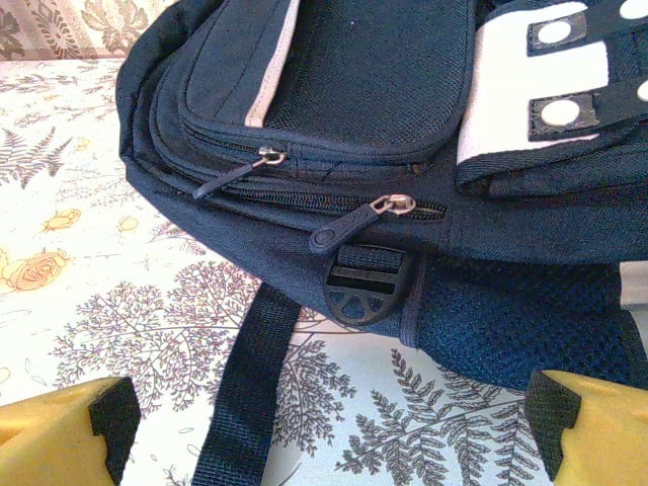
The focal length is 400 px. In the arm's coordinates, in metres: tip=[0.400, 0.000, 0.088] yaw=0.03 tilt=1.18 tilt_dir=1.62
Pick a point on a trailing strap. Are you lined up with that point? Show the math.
Trailing strap: at (248, 385)
Spot straight below the gripper: (341, 471)
Error right in the image ≈ -0.037 m
Error up in the image ≈ 0.031 m
Image right, in the arm's axes = (cos(yaw), sin(yaw)) = (cos(0.03), sin(0.03)) = (1.000, 0.030)
Image up, in the arm's axes = (-sin(yaw), cos(yaw)) = (-0.030, 1.000)
Move = error right × image right + error up × image up = -0.037 × (1.000, 0.030) + 0.031 × (-0.030, 1.000) = (-0.038, 0.030) m
New position = tip + move = (0.400, 0.000) + (-0.038, 0.030) = (0.362, 0.030) m
Length of the move = √((-0.038)² + 0.030²) = 0.048 m
Lined up (within 0.02 m)? 0.048 ≥ 0.02, so no
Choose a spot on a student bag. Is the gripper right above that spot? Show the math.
Student bag: at (385, 81)
Spot straight below the gripper: (341, 471)
Error right in the image ≈ 0.030 m
Error up in the image ≈ 0.156 m
Image right, in the arm's axes = (cos(yaw), sin(yaw)) = (cos(0.03), sin(0.03)) = (1.000, 0.030)
Image up, in the arm's axes = (-sin(yaw), cos(yaw)) = (-0.030, 1.000)
Move = error right × image right + error up × image up = 0.030 × (1.000, 0.030) + 0.156 × (-0.030, 1.000) = (0.025, 0.157) m
New position = tip + move = (0.400, 0.000) + (0.025, 0.157) = (0.425, 0.157) m
Length of the move = √(0.025² + 0.157²) = 0.159 m
Lined up (within 0.02 m)? 0.159 ≥ 0.02, so no
